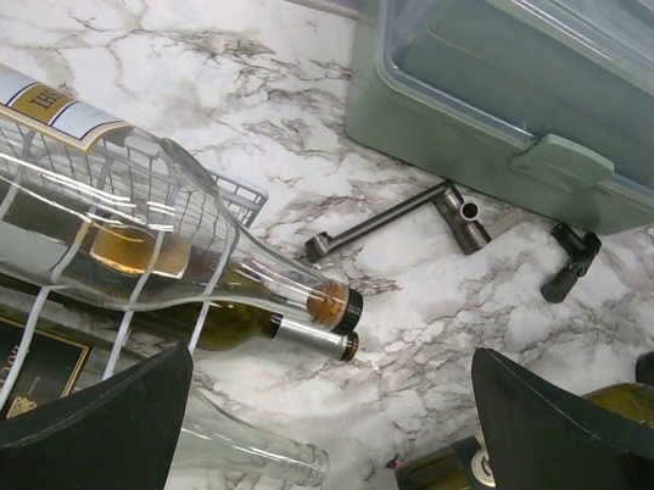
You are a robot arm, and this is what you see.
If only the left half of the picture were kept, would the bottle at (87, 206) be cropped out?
No

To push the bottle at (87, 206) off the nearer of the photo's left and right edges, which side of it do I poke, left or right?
Right

